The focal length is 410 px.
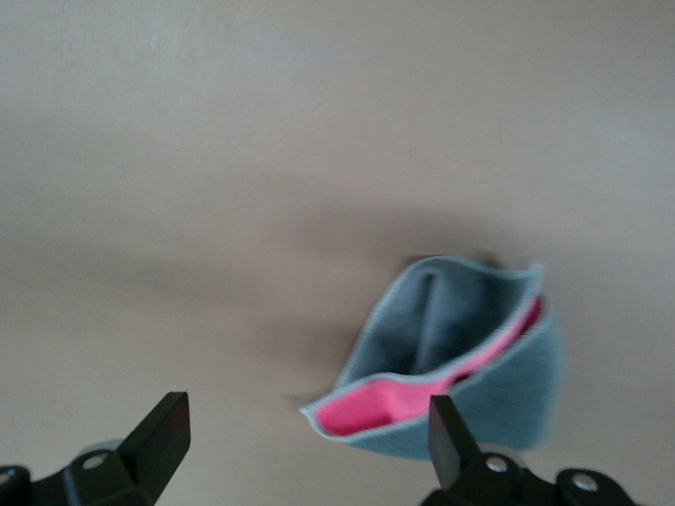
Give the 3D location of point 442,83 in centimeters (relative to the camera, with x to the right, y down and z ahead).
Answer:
(6.4, -10.8, 25.6)

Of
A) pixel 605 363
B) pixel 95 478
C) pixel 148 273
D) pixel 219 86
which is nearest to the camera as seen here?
pixel 95 478

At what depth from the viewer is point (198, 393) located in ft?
1.032

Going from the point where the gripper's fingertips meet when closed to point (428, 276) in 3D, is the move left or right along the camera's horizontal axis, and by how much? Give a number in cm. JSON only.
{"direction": "right", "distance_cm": 7.1}

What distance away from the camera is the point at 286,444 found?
328 mm

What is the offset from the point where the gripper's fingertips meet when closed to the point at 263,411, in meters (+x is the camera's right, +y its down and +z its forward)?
(-0.050, 0.064, 0.156)

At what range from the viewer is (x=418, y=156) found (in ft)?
0.879

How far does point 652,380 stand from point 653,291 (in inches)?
2.95

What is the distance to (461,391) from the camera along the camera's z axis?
0.898 feet

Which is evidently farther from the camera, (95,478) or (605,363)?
(605,363)

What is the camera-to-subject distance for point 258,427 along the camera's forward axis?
1.061 feet

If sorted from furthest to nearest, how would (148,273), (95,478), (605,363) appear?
(605,363) > (148,273) > (95,478)

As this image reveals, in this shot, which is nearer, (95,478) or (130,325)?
(95,478)

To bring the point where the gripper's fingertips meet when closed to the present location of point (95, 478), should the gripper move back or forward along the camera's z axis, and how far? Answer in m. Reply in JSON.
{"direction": "back", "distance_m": 0.065}

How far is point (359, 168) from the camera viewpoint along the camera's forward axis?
0.885ft

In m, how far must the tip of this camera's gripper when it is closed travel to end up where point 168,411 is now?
0.056

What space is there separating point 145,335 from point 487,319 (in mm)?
246

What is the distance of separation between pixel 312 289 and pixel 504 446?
0.178 meters

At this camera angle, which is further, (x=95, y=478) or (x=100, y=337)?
(x=100, y=337)

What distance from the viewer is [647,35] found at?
0.817ft

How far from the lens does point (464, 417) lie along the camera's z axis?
0.281m

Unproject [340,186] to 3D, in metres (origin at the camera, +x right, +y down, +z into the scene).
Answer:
(0.000, -0.046, 0.273)

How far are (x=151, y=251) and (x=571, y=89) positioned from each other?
0.978ft

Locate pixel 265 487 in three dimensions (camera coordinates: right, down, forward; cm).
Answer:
(-6.3, 19.5, 33.9)

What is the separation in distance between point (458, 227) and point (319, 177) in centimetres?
10.1

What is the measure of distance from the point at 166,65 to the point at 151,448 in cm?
22.5

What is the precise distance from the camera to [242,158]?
26.7 cm
